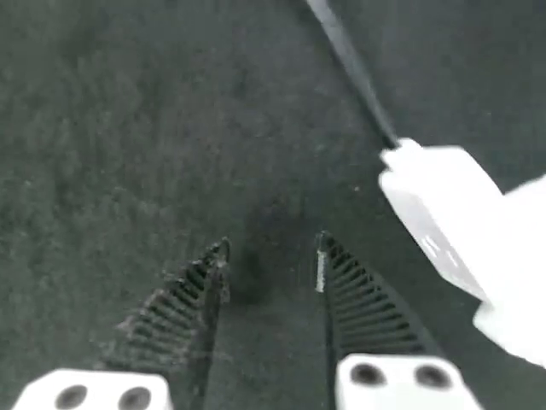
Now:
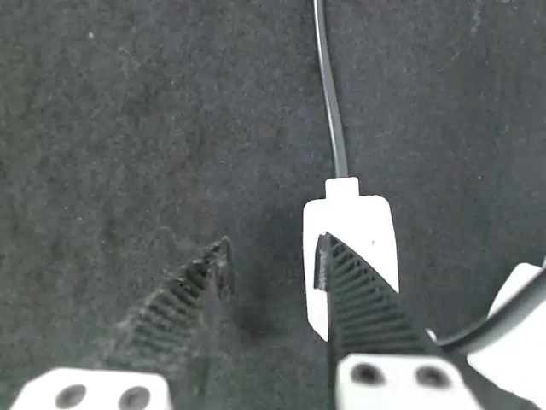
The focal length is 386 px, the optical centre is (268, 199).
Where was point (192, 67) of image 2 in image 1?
out of view
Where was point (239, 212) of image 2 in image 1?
[207, 168]
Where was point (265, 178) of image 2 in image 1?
[235, 127]
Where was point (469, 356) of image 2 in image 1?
[478, 319]
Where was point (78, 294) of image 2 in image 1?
[36, 265]
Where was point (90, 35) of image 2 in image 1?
out of view
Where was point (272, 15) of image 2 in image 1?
out of view
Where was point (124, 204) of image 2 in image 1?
[74, 165]
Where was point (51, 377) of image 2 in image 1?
on the gripper
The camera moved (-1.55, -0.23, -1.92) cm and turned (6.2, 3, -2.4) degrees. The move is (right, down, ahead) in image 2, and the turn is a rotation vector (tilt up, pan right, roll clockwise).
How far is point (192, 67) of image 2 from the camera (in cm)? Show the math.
In image 1: out of view, so can't triangulate
Estimated depth ≈ 14.0 cm
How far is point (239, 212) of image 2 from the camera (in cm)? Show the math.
In image 1: (207, 168)
Lens distortion: small
Without the rotation = (207, 168) rotated by (-6.2, -3, 2.4) degrees = (187, 207)
Parallax in x = 187 − 239 = -52 px
Pixels from centre = 187 − 268 = -81 px
Depth = (focal length × move right − pixels from centre × move ahead) / parallax = (386 × (-1.55) − (-81) × (-1.92)) / (-52) = (-598.3 − 155.52) / (-52) = -753.82 / (-52) = 14.5 cm
